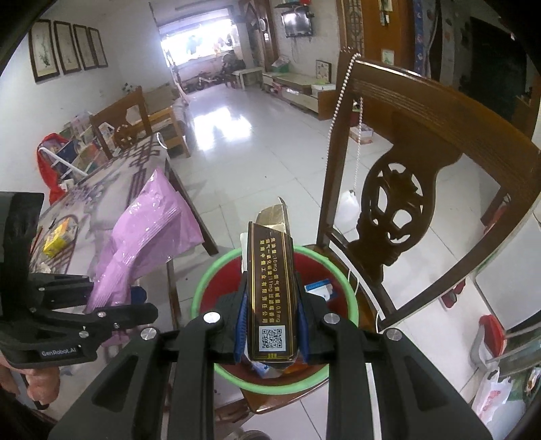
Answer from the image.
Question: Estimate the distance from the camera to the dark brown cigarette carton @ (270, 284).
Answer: 0.10m.

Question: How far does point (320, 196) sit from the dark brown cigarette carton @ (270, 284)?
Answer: 1.33m.

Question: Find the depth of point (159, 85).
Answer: 2.57m.

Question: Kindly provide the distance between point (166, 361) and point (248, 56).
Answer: 5.20m.

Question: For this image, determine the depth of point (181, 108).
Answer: 2.40m.

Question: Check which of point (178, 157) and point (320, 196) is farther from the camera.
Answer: Point (178, 157).

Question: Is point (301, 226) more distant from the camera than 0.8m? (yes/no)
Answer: Yes.

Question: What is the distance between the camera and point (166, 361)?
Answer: 0.06m.

